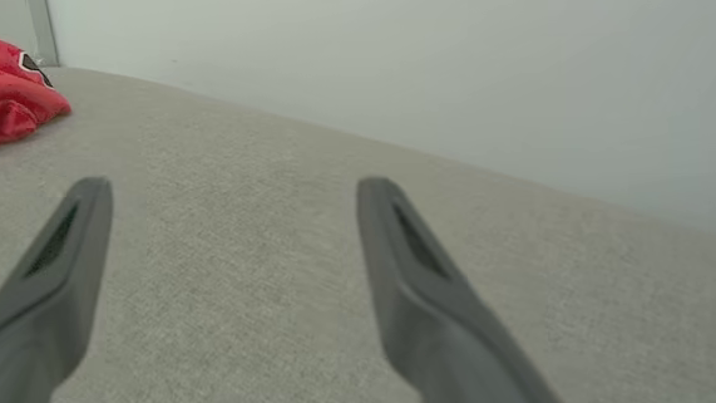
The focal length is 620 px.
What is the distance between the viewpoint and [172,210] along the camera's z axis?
1.125 feet

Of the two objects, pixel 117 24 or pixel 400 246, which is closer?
pixel 400 246

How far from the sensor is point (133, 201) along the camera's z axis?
0.35 meters

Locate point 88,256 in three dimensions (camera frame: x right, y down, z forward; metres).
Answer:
(-0.039, 0.008, 0.084)

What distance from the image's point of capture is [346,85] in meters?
0.68

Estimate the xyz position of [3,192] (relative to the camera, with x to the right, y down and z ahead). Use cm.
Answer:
(-22.0, -0.4, 34.7)

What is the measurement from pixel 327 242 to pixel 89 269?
0.25 m

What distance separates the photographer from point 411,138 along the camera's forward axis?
66.6 centimetres

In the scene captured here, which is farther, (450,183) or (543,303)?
(450,183)

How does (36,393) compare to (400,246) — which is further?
(400,246)

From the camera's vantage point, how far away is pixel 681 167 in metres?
0.56

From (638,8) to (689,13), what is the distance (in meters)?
0.03

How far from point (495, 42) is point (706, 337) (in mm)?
347

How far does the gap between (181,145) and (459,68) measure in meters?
0.30

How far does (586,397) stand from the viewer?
0.26 metres

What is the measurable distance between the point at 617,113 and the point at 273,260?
37.2 cm

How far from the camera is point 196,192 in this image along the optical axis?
14.32 inches

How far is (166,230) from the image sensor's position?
326mm

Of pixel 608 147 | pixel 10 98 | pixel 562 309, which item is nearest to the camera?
pixel 562 309

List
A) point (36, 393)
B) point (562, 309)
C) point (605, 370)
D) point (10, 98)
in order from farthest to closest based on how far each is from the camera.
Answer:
point (10, 98)
point (562, 309)
point (605, 370)
point (36, 393)

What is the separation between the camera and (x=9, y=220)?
0.32 metres

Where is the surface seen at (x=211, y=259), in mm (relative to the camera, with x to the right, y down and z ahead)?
(-74, 30, 306)

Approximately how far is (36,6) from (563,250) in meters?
0.86
